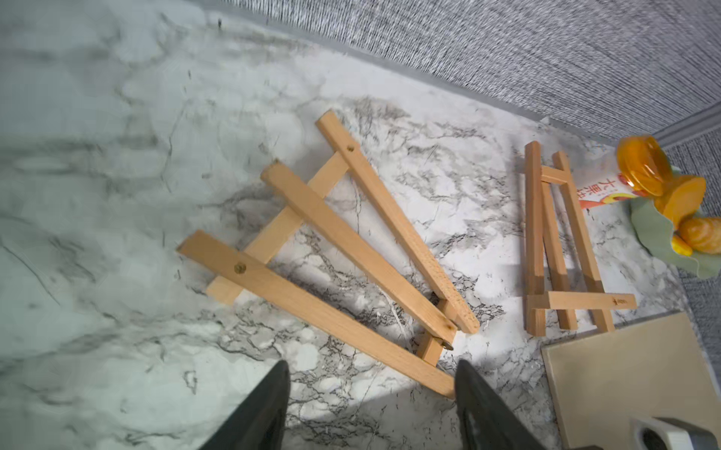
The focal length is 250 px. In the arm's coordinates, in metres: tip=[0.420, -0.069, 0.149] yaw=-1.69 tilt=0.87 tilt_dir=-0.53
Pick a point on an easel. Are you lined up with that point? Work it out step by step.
Easel: pixel (561, 300)
Spot straight below the gripper: (297, 338)
Gap right in the image ≈ 0.301 m
Gap up in the image ≈ 0.034 m
Image right, in the arm's axes = (cos(yaw), sin(yaw)) = (cos(-1.69), sin(-1.69)) = (-0.119, -0.993)
Image up, in the arm's axes = (-sin(yaw), cos(yaw)) = (0.993, -0.119)
Move = gap right × image right + gap up × image up = 0.301 × (-0.119, -0.993) + 0.034 × (0.993, -0.119) = (-0.002, -0.303) m
Goal = tip + move = (0.420, -0.069) + (-0.002, -0.303) = (0.418, -0.372) m
Length of the move = √((-0.002)² + (-0.303)²) = 0.303 m
Lined up (within 0.02 m)? 0.303 ≥ 0.02, so no
